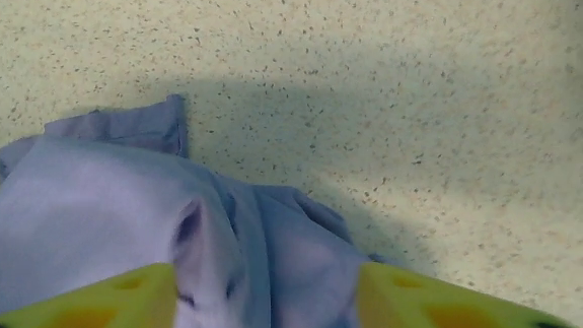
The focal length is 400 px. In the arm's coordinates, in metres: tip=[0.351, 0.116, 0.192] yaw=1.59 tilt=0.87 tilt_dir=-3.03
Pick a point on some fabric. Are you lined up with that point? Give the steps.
Fabric: pixel (245, 314)
Spot straight below the gripper: (292, 294)
Offset right in the picture ≈ -0.021 m
Offset up in the picture ≈ -0.009 m
Picture right, in the arm's axes = (cos(yaw), sin(yaw)) = (cos(1.59), sin(1.59)) = (-0.019, 1.000)
Picture up, in the arm's axes = (-sin(yaw), cos(yaw)) = (-1.000, -0.019)
Move = offset right × picture right + offset up × picture up = -0.021 × (-0.019, 1.000) + (-0.009) × (-1.000, -0.019) = (0.009, -0.021) m
New position = tip + move = (0.351, 0.116) + (0.009, -0.021) = (0.360, 0.095) m
Length of the move = √(0.009² + (-0.021)²) = 0.023 m
Lined up (within 0.02 m)? 0.023 ≥ 0.02, so no
